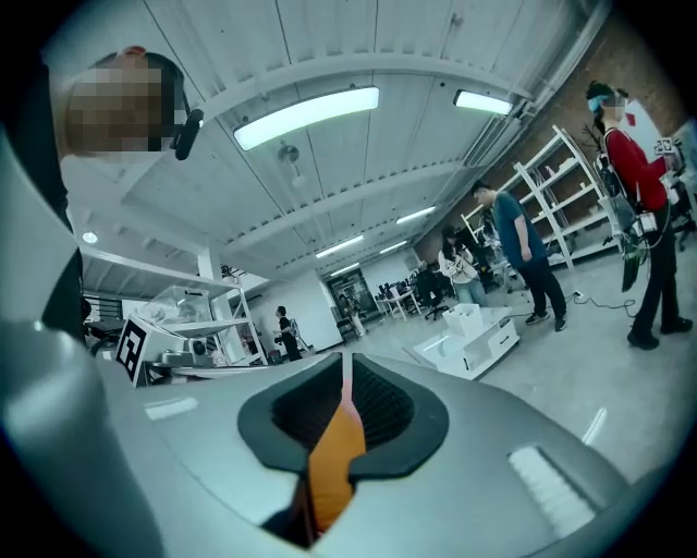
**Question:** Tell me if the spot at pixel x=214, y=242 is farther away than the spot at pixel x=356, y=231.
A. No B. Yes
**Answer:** A

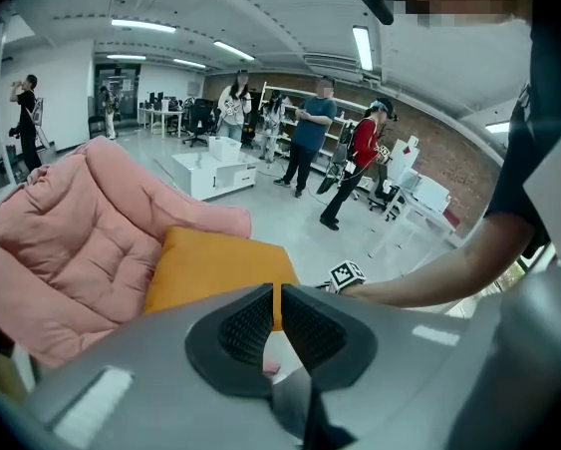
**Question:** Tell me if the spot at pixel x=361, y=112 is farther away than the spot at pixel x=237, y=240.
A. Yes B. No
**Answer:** A

